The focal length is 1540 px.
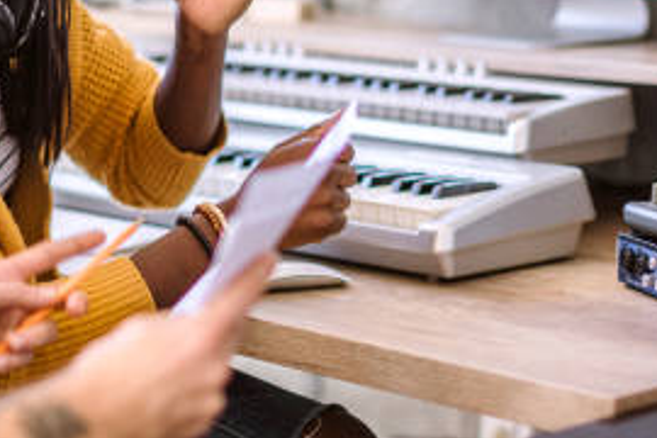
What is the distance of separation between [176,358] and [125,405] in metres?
0.04

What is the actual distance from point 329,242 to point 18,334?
1.90ft

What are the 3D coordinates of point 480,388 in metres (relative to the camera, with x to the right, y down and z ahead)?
(0.13, 0.14, 1.30)

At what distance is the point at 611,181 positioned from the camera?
2157 millimetres

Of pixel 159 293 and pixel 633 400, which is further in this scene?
pixel 159 293

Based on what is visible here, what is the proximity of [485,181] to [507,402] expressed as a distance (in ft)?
1.47

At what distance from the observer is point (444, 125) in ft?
6.22

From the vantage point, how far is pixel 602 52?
2032 millimetres

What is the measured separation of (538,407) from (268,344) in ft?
0.99

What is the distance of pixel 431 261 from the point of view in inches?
62.2

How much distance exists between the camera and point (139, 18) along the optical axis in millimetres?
2536

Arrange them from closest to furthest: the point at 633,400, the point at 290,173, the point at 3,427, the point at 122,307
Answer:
the point at 3,427
the point at 290,173
the point at 633,400
the point at 122,307

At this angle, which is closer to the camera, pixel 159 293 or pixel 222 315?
pixel 222 315

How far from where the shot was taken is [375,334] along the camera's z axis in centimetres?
141

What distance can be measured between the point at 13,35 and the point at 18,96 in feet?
0.45

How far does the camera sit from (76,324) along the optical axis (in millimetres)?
1455

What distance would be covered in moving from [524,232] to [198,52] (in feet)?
1.45

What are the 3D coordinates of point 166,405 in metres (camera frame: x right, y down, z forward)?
(-0.09, 0.11, 0.88)

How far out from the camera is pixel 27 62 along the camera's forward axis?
170 cm

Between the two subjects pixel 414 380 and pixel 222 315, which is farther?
pixel 414 380

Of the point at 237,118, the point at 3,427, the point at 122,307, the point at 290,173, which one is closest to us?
the point at 3,427

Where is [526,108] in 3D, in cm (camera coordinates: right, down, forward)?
(24, -13, 187)

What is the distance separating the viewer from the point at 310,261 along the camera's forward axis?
169 centimetres
